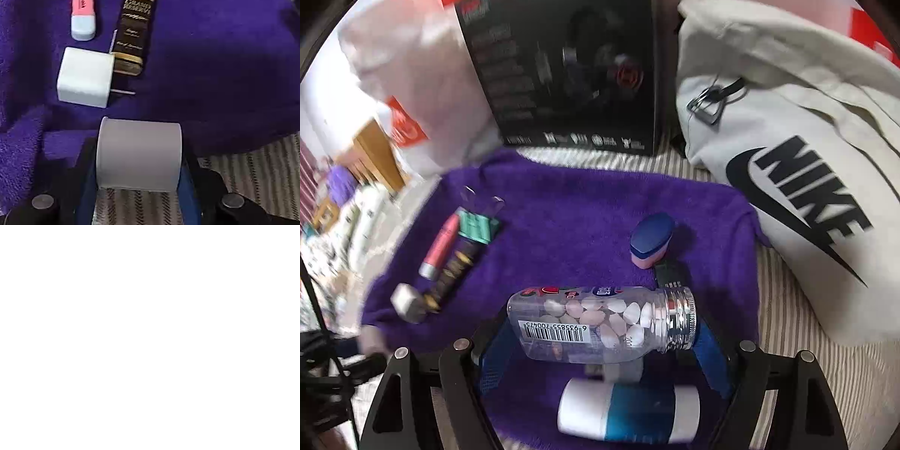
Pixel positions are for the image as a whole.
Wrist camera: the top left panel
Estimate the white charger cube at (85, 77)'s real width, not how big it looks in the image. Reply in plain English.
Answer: Somewhere near 1.1 inches.
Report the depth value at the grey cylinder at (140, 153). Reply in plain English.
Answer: Approximately 4.1 inches.
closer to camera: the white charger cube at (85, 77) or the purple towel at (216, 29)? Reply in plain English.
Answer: The white charger cube.
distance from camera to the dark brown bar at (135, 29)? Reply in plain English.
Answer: Around 7.7 inches.
